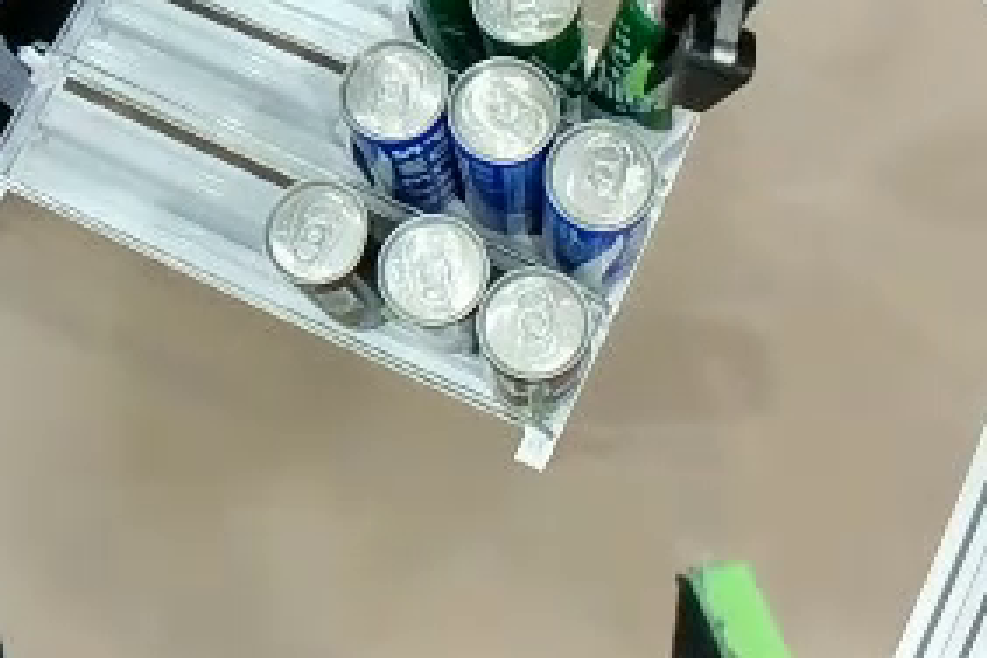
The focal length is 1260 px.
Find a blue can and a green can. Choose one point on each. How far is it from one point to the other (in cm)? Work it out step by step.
Blue can: pixel (393, 82), depth ≈ 58.6 cm
Green can: pixel (628, 89), depth ≈ 59.1 cm
Gap across the image ≈ 11.3 cm
Depth gap = 59.1 − 58.6 = 0.5 cm
Total distance = √(gap across the image² + depth gap²) = √(11.3² + 0.5²) = 11.3 cm
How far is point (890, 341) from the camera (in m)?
0.653
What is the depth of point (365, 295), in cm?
61.5
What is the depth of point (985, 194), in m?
0.665
